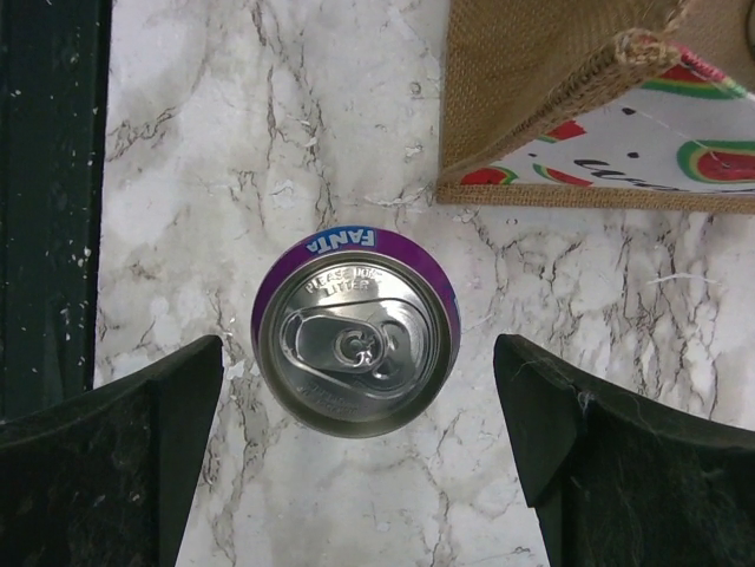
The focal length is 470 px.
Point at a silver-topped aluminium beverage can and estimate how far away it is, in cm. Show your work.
Pixel: (358, 327)
Endpoints: (281, 403), (430, 255)
Apparent size = √((430 - 281)² + (403 - 255)²) = 210 px
Actual size ≈ 5.9 cm
Distance from the camera = focal length × actual size / apparent size = 470 × 5.9 / 210 = 13.2 cm
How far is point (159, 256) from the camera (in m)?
0.234
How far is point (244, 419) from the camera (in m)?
0.250
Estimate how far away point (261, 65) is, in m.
0.223
